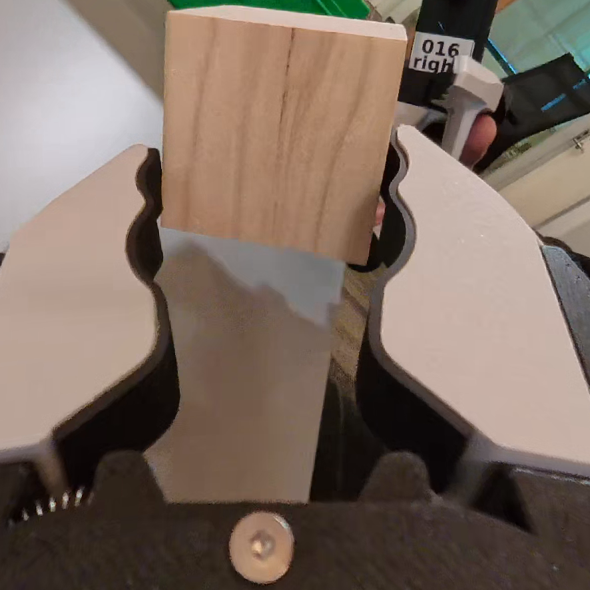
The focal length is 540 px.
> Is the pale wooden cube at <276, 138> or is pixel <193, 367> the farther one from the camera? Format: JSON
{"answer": "pixel <193, 367>"}
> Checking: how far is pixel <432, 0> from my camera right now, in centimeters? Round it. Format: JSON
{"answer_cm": 31}
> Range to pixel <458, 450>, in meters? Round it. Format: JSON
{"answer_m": 0.07}
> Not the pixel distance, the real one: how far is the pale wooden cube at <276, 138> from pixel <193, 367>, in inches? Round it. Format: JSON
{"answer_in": 7}
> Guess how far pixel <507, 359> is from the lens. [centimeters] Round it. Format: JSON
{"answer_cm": 8}
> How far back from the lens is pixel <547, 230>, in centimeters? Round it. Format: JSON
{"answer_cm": 310}
